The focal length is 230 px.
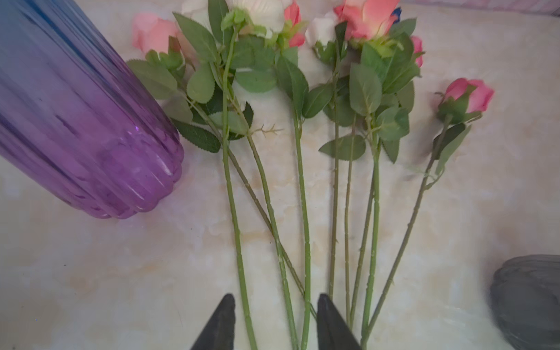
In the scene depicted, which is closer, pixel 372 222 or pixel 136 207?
pixel 136 207

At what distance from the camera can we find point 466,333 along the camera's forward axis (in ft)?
0.782

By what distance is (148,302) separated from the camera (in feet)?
0.658

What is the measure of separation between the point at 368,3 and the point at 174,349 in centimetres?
37.7

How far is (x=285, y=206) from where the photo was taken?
251 mm

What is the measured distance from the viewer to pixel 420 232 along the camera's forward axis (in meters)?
0.267

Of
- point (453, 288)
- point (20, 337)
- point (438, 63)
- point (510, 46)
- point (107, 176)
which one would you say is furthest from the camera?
point (510, 46)

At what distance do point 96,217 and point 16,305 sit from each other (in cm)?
8.9

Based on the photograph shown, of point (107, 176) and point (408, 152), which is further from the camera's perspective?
point (408, 152)

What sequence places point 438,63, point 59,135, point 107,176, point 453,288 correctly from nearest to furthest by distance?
point 59,135, point 107,176, point 453,288, point 438,63

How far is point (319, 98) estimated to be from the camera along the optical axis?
10.77 inches

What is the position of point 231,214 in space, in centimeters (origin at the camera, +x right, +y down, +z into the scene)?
(-5.0, 3.8, 23.8)

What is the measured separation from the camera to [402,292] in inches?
9.49

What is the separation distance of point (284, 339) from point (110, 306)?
154 millimetres

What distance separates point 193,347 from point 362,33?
306 millimetres

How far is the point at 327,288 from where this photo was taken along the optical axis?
0.755 ft

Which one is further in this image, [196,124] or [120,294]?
[196,124]

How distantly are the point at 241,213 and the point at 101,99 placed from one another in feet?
0.492

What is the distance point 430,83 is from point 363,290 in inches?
11.76

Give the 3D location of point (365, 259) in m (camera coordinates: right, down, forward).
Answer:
(0.090, 0.084, 0.247)

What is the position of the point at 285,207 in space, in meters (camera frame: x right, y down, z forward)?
(0.005, 0.033, 0.250)

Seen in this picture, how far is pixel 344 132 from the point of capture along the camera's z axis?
0.295 metres

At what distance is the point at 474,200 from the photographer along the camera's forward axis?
0.963ft
